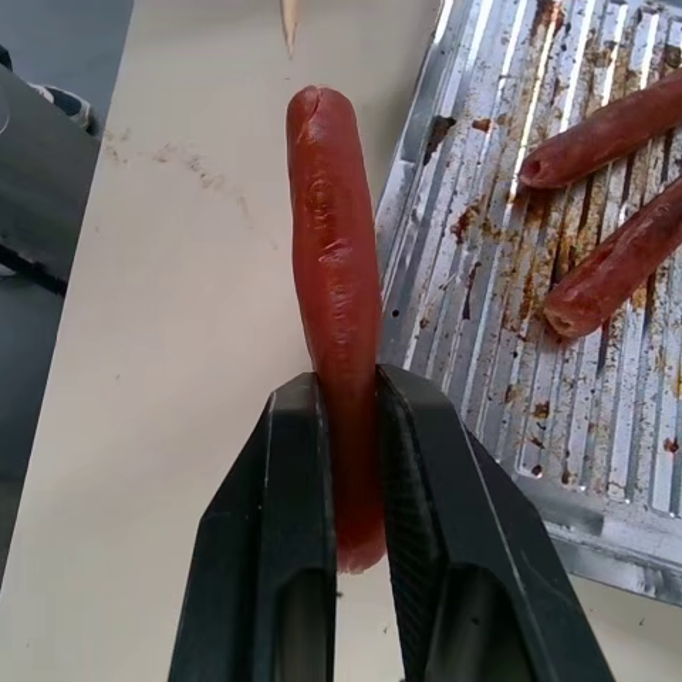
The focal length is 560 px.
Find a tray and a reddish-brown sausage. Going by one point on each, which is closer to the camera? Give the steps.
Tray: pixel (637, 429), depth ≈ 16.9 cm
Reddish-brown sausage: pixel (334, 252), depth ≈ 9.2 cm
Compare the depths: 9.2 < 16.9
Closer to the camera: reddish-brown sausage
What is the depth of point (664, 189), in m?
0.179
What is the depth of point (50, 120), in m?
0.359
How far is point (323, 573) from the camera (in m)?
0.057
